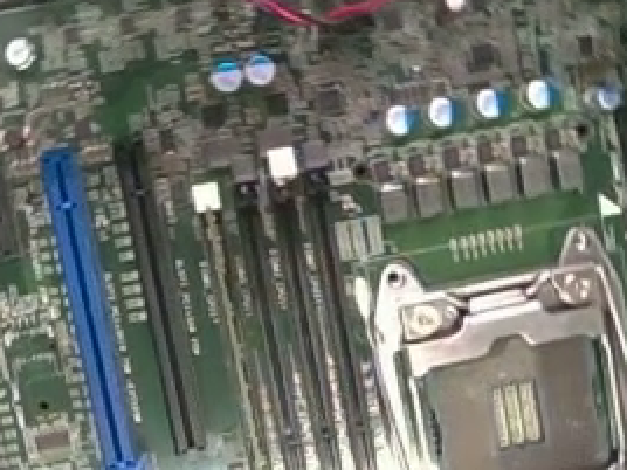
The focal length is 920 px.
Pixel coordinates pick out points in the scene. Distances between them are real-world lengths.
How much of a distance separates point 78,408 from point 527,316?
0.432ft

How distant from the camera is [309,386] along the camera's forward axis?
26.6 centimetres

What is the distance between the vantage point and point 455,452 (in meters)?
0.270

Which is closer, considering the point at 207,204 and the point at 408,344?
the point at 207,204

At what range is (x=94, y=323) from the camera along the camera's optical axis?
25.3 cm

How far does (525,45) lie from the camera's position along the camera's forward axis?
26.9 centimetres

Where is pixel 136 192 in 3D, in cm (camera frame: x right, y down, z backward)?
(-4.8, -1.1, -25.0)

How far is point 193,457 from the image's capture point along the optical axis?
265mm

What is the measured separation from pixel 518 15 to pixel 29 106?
14.2 centimetres

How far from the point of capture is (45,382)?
260 millimetres

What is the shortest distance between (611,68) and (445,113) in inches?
2.11

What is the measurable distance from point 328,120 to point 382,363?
72mm

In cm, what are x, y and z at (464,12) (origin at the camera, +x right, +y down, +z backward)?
(4.3, -6.3, -26.6)

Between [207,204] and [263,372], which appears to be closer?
[207,204]

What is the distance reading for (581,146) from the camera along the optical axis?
0.272 meters

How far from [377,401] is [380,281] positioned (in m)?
0.035

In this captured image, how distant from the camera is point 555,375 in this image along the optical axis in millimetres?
272

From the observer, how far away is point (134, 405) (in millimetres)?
263

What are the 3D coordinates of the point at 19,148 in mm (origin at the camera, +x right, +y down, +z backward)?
(-82, -24, -257)

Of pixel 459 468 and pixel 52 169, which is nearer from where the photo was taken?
pixel 52 169

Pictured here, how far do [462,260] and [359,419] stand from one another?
5.5 centimetres
